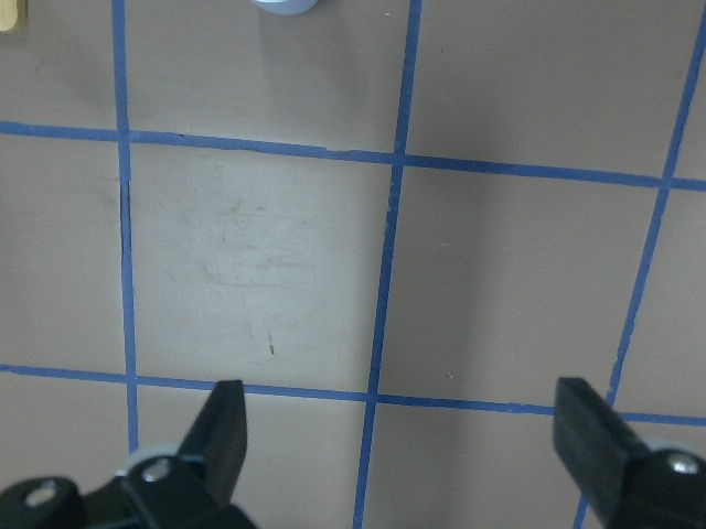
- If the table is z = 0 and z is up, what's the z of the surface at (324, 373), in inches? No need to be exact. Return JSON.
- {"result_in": 0}
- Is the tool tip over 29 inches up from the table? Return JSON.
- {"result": false}
